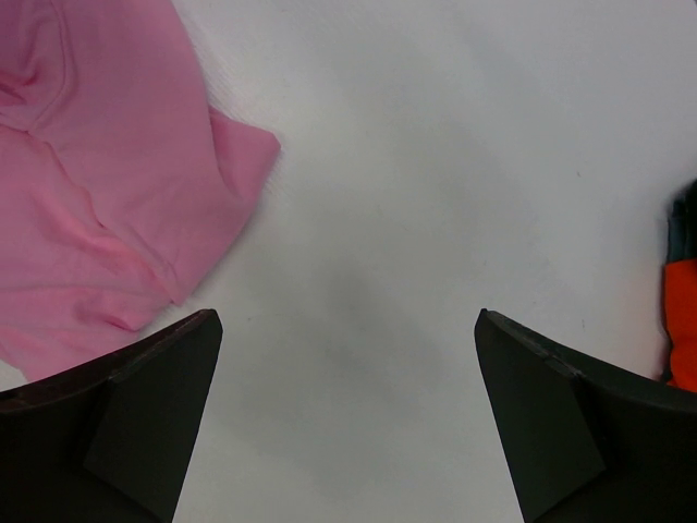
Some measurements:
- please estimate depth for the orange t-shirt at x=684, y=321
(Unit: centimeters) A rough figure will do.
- Approximately 34 cm.
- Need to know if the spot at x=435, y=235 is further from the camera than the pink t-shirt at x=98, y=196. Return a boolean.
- true
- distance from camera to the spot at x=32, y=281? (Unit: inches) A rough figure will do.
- Its depth is about 9 in.
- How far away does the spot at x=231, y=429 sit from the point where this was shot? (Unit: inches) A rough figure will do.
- Approximately 11 in.
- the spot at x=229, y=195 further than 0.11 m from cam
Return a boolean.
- true
